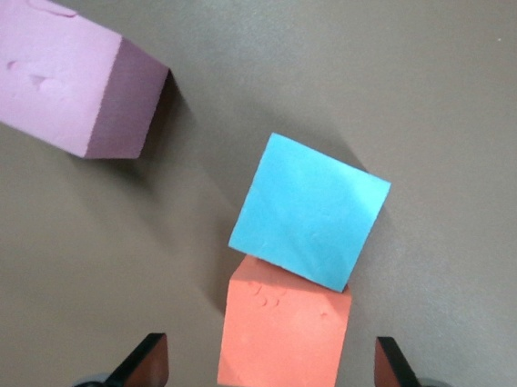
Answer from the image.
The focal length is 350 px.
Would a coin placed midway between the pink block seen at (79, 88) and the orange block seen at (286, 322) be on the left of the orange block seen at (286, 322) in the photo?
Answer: yes
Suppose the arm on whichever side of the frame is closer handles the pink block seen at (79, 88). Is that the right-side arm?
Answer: no
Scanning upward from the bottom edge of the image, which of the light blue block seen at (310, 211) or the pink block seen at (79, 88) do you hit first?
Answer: the light blue block
